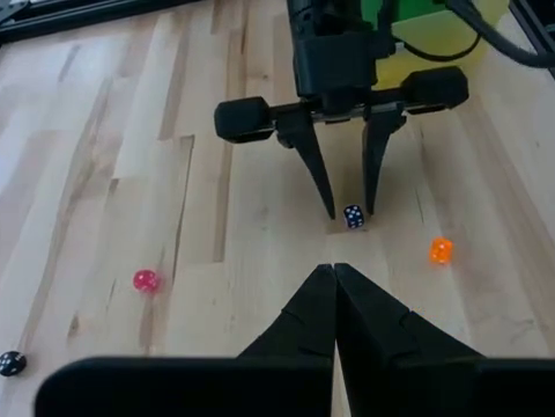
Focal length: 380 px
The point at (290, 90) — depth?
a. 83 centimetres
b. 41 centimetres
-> b
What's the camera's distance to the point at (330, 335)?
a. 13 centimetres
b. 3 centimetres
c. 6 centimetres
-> c
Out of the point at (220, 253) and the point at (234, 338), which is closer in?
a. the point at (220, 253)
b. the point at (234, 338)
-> b
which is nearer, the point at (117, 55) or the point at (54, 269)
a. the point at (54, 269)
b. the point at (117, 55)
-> a
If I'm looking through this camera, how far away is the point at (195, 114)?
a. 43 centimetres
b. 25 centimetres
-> a
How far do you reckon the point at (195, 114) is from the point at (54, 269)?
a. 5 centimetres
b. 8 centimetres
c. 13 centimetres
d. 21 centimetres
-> d
